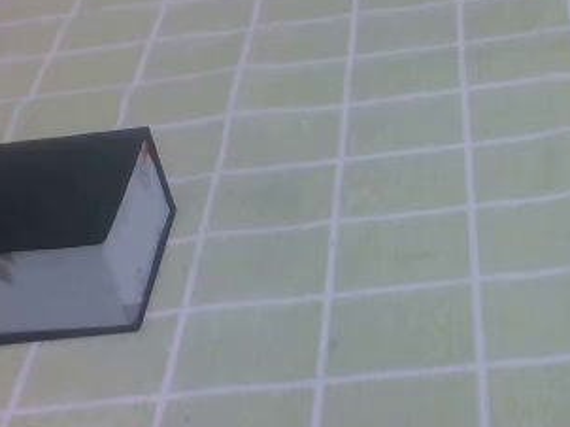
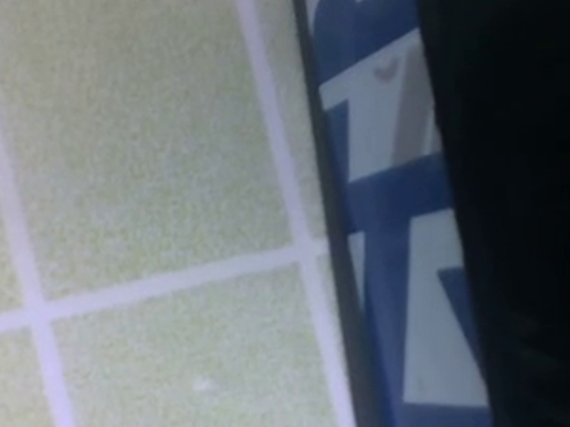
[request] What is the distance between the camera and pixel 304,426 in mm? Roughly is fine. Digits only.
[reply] 167
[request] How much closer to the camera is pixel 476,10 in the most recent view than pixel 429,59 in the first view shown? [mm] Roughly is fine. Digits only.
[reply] 331
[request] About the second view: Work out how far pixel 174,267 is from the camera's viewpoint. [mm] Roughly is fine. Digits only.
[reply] 164
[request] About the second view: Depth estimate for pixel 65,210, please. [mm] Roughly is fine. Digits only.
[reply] 160
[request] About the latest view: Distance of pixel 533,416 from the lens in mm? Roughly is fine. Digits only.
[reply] 130
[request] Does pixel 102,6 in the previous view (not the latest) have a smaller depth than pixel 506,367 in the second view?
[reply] no
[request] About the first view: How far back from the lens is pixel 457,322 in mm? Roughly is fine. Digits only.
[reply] 346
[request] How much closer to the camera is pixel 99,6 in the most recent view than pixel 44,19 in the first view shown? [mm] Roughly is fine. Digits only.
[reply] 408
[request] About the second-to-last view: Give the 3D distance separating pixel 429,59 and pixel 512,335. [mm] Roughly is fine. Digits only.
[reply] 165
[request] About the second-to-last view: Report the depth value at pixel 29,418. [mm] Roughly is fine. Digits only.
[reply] 357
